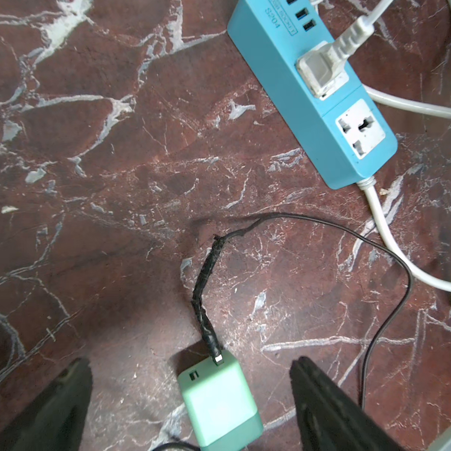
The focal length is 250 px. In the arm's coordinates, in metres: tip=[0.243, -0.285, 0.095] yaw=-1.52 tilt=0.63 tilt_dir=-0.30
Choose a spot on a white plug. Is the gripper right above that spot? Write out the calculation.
White plug: at (318, 72)
Going straight down, the gripper lands at: (161, 317)
Gap right in the image ≈ 0.103 m
Gap up in the image ≈ 0.159 m
Image right, in the arm's axes = (cos(yaw), sin(yaw)) = (cos(-1.52), sin(-1.52)) = (0.051, -0.999)
Image up, in the arm's axes = (-sin(yaw), cos(yaw)) = (0.999, 0.051)
Move = gap right × image right + gap up × image up = 0.103 × (0.051, -0.999) + 0.159 × (0.999, 0.051) = (0.164, -0.095) m
Goal = tip + move = (0.243, -0.285) + (0.164, -0.095) = (0.407, -0.380) m
Distance to move = √(0.164² + (-0.095)²) = 0.190 m
Lined up (within 0.02 m)? 0.190 ≥ 0.02, so no
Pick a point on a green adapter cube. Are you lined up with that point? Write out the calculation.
Green adapter cube: at (216, 402)
Going straight down, the gripper lands at: (161, 317)
Gap right in the image ≈ 0.030 m
Gap up in the image ≈ -0.045 m
Image right, in the arm's axes = (cos(yaw), sin(yaw)) = (cos(-1.52), sin(-1.52)) = (0.051, -0.999)
Image up, in the arm's axes = (-sin(yaw), cos(yaw)) = (0.999, 0.051)
Move = gap right × image right + gap up × image up = 0.030 × (0.051, -0.999) + (-0.045) × (0.999, 0.051) = (-0.043, -0.032) m
Goal = tip + move = (0.243, -0.285) + (-0.043, -0.032) = (0.200, -0.317) m
Distance to move = √((-0.043)² + (-0.032)²) = 0.054 m
Lined up (within 0.02 m)? 0.054 ≥ 0.02, so no
